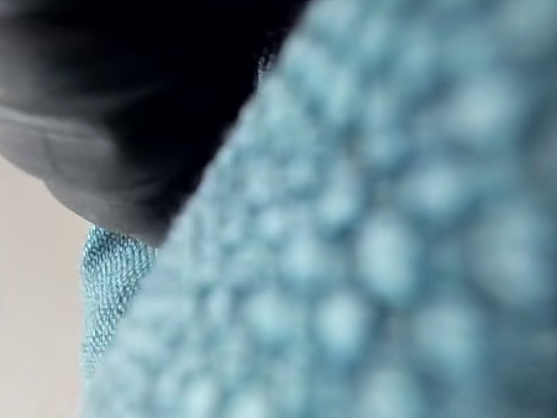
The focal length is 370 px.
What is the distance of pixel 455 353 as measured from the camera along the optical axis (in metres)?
0.042

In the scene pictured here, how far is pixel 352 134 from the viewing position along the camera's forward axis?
0.039 m

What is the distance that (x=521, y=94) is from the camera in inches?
1.74

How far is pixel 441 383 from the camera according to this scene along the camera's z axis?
4.1 cm

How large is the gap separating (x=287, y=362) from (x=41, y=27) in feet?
0.167

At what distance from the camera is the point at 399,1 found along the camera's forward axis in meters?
0.040

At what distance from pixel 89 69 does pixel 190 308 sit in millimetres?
31

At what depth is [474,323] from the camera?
0.042m

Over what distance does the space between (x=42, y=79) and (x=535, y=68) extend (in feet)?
0.191

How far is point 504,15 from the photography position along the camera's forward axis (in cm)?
4.8

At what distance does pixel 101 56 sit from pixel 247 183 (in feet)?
0.075

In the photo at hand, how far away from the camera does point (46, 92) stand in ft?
0.154

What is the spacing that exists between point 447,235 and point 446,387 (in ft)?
0.058

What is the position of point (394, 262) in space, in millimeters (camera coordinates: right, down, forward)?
(15, 7, 48)

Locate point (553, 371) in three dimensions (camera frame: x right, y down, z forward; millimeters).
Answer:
(30, 17, 38)

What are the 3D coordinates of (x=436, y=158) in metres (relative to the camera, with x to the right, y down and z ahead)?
(0.020, -0.006, 0.048)

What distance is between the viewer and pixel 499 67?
0.046 meters
